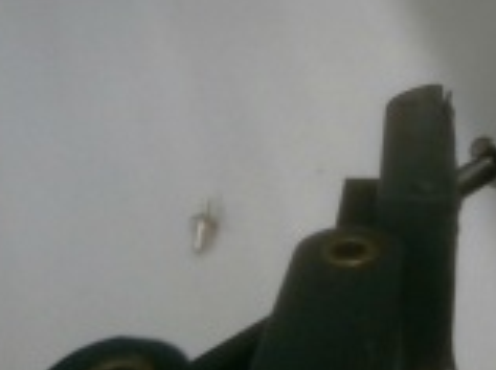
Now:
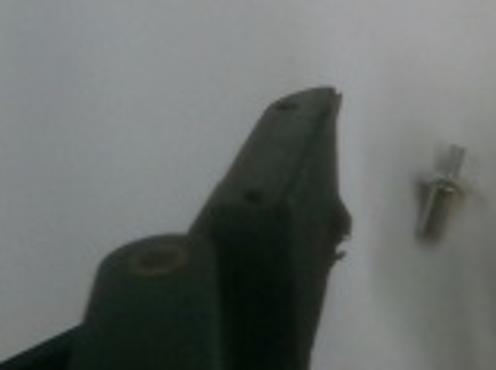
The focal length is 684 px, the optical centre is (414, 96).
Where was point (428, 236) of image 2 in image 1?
[202, 256]
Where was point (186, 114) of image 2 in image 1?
[58, 216]
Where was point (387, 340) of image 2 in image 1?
[182, 317]
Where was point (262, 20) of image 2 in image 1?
[99, 158]
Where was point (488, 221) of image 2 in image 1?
[234, 242]
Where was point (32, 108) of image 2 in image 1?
out of view
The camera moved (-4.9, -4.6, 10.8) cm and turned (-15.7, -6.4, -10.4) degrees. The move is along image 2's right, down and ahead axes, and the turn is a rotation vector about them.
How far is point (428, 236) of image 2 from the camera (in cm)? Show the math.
Same point in image 1: (202, 256)
Lens distortion: small
With the camera's turn undone = (202, 256) rotated by (15.7, 6.4, 10.4) degrees = (279, 33)
Disparity in y = 33 - 236 = -203 px
Pixels from centre = 33 - 96 = -63 px
Depth = (focal length · move down - pixels from centre · move ahead) / disparity = (684 · (-4.6) - (-63) · 10.8) / (-203) = (-3146.4 - (-680.4)) / (-203) = -2466 / (-203) = 12.1 cm
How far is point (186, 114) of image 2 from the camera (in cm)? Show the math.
Same point in image 1: (58, 216)
Lens distortion: small
With the camera's turn undone = (58, 216) rotated by (15.7, 6.4, 10.4) degrees = (151, -30)
Disparity in y = -30 - 114 = -144 px
Pixels from centre = -30 - 96 = -126 px
Depth = (focal length · move down - pixels from centre · move ahead) / disparity = (684 · (-4.6) - (-126) · 10.8) / (-144) = (-3146.4 - (-1360.8)) / (-144) = -1785.6 / (-144) = 12.4 cm
